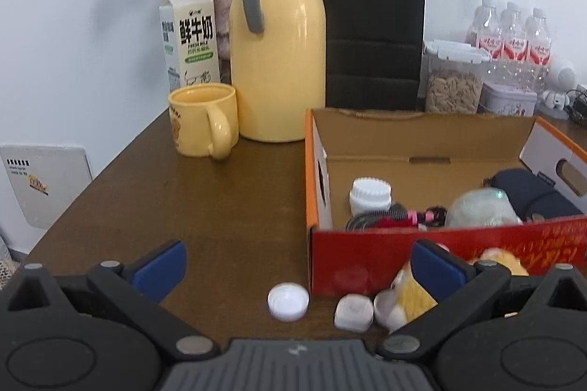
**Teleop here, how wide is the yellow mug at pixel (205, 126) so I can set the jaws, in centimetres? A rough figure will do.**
9

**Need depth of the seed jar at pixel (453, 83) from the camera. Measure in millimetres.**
563

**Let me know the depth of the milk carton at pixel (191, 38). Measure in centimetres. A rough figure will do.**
52

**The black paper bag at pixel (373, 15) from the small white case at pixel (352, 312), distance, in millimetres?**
476

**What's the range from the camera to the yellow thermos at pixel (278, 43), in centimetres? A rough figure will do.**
44

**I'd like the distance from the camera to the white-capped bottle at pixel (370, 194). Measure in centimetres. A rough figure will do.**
32

